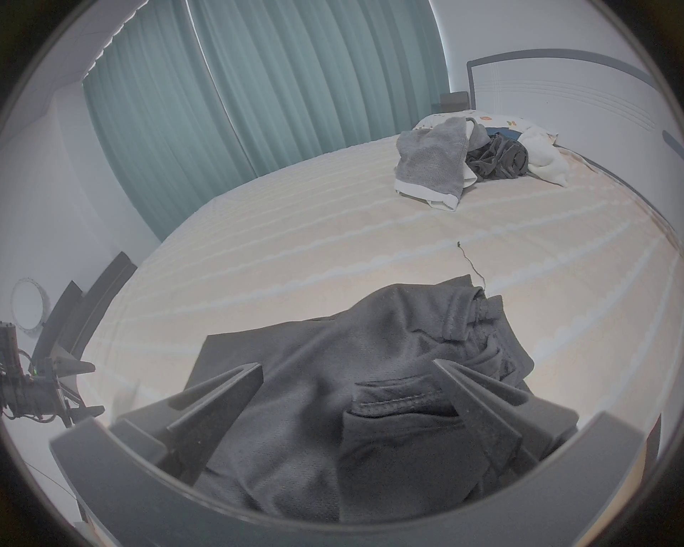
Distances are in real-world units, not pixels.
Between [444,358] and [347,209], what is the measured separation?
0.297 m

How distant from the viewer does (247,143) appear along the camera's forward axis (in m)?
1.189

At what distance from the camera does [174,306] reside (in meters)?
0.283

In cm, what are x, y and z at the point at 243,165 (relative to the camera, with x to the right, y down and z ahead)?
(-82.6, -91.5, 131.1)

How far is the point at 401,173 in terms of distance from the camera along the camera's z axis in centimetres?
32.8

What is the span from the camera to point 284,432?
9.7 cm

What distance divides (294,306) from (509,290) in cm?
22.9

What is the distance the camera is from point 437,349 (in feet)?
0.386

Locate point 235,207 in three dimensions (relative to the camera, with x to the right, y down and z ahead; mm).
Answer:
(-436, -273, 669)

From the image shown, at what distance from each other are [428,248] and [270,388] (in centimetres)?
21.9

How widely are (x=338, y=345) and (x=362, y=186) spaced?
383 mm

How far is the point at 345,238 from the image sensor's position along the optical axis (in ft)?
0.894

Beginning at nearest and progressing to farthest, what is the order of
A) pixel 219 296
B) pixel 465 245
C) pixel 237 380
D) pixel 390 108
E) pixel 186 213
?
pixel 237 380, pixel 465 245, pixel 219 296, pixel 390 108, pixel 186 213

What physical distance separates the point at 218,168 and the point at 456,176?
1.806 m

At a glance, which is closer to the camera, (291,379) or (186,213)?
(291,379)

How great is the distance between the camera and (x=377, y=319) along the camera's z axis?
142mm

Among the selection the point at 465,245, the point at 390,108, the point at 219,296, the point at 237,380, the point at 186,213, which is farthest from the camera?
the point at 186,213

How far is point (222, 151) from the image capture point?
119.6 cm

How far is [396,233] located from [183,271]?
0.497 m

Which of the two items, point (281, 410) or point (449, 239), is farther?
point (449, 239)

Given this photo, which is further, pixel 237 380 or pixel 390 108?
pixel 390 108

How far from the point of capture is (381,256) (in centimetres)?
22.5

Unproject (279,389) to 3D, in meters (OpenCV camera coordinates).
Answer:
(-0.048, 0.088, 0.123)
